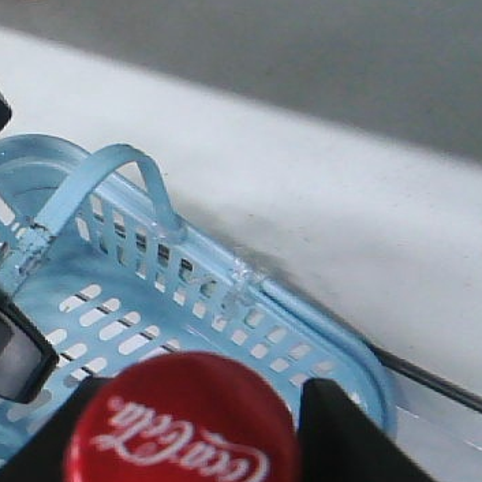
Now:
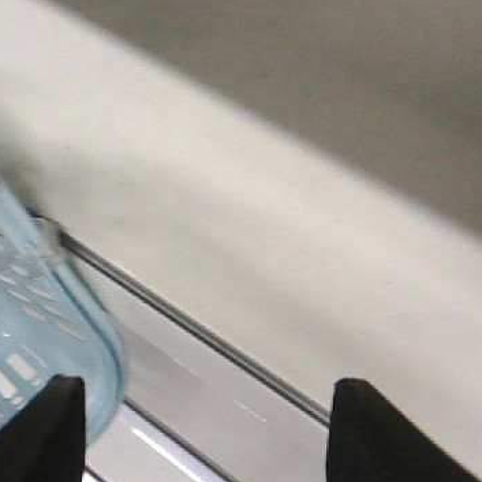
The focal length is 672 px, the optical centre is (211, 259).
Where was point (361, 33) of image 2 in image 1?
out of view
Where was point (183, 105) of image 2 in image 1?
[353, 155]
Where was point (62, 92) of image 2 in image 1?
[236, 167]
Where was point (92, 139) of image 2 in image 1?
[271, 205]
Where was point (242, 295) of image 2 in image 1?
[453, 333]
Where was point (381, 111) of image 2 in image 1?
out of view
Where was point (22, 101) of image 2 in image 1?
[202, 183]
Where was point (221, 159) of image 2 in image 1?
[402, 199]
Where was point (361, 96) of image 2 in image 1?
out of view
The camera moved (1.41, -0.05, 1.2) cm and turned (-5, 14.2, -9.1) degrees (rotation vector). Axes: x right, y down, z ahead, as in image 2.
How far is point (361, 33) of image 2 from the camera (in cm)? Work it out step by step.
Match in image 1: out of view, so can't triangulate
Depth ≈ 48.3 cm
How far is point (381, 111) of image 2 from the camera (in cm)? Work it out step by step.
Match in image 1: out of view, so can't triangulate
Depth ≈ 44.6 cm
